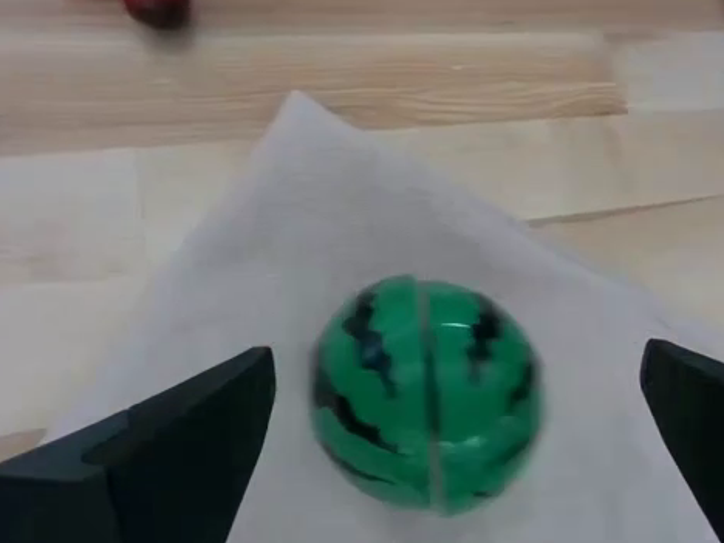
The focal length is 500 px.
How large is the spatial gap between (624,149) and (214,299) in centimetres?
17.3

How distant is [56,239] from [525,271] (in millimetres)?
151

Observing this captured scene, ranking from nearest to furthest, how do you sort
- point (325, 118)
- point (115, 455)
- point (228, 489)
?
point (115, 455) → point (228, 489) → point (325, 118)

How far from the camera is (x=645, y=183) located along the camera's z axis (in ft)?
0.66

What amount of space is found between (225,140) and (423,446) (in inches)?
5.02

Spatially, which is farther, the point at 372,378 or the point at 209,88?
the point at 209,88

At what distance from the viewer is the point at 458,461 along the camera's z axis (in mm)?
105

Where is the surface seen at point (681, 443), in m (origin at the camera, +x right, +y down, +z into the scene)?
(0.060, 0.032, 0.088)

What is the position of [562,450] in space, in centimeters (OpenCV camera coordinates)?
(6.4, 5.8, 15.4)

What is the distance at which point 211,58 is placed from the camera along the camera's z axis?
0.621 feet

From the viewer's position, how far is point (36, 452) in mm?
67

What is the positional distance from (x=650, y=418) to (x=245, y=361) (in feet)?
0.45

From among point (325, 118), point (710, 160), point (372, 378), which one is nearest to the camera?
point (372, 378)

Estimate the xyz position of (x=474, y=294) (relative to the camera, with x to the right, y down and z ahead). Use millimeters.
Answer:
(29, 6, 127)

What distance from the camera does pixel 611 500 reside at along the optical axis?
0.496 feet

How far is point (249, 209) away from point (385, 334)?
7.4 cm

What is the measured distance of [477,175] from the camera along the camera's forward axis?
0.19m

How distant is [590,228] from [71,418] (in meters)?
0.19

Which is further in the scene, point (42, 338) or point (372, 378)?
point (42, 338)

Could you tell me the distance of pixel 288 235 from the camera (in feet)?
0.53

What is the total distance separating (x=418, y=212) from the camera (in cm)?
16.8

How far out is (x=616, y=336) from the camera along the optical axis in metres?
0.16

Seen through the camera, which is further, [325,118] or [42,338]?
[325,118]
